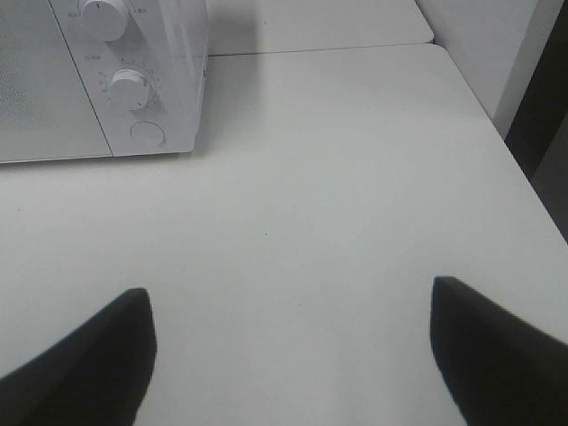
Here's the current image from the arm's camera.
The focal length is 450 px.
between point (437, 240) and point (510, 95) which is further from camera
Point (510, 95), by depth.
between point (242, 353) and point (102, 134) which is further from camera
Point (102, 134), by depth.
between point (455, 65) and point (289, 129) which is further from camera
Point (455, 65), by depth.
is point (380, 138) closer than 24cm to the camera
no
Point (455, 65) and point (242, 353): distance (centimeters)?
About 55.0cm apart.
